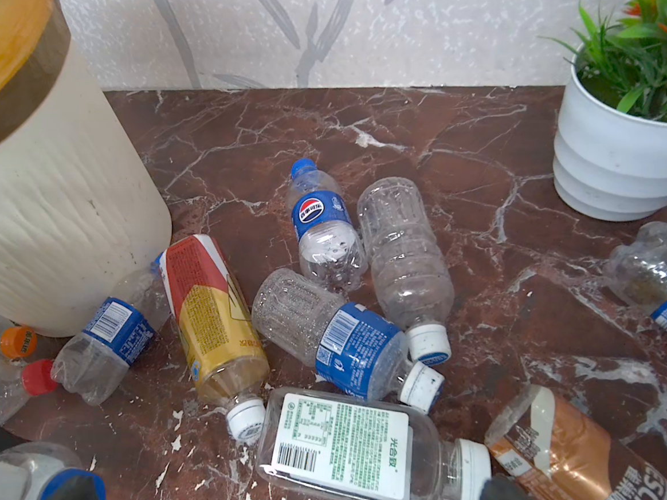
Input: The green-and-white label at [343, 445]: nearer than 30cm to the end effector's fingertips?
Output: Yes
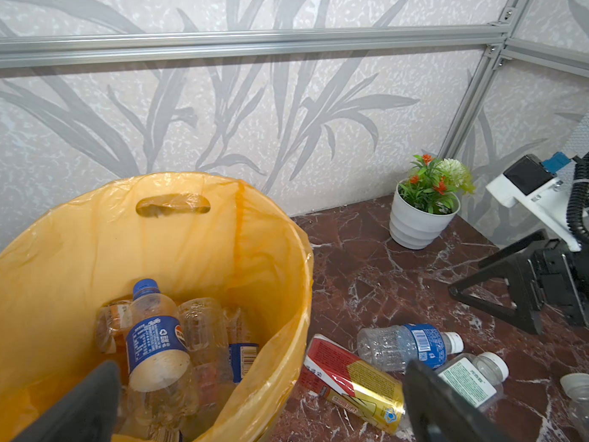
Input: The bin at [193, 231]: nearer than 20cm to the end effector's fingertips?
Output: No
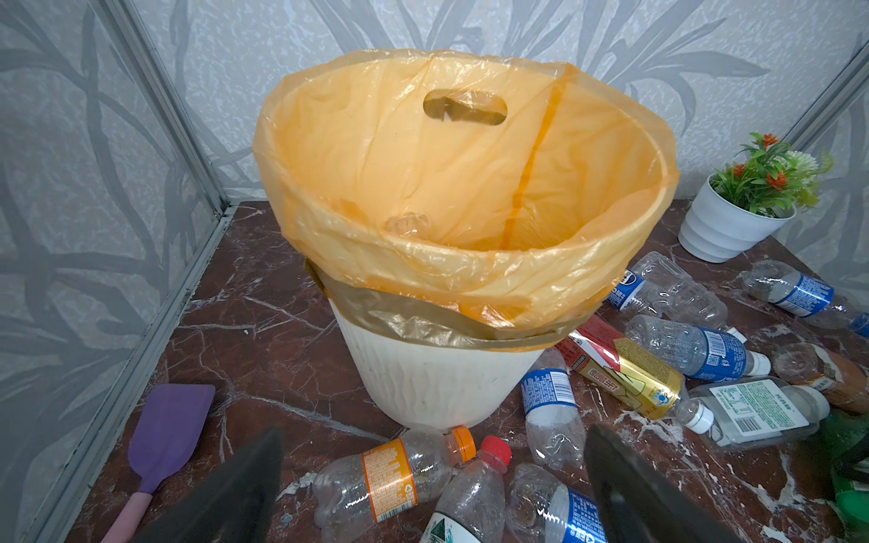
Input: The blue-capped bottle at [553, 421]: nearer than 50cm to the end effector's fingertips?
Output: Yes
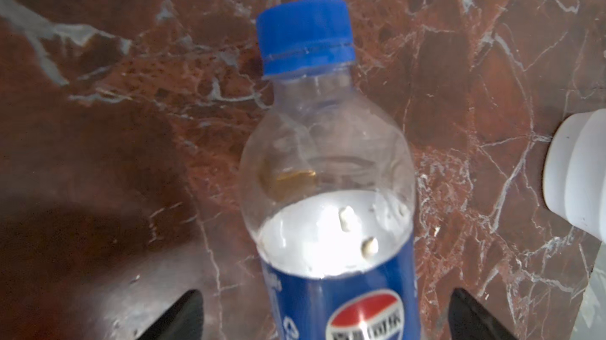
Input: The Pepsi bottle: nearer than 7cm to the end effector's fingertips?
Output: Yes
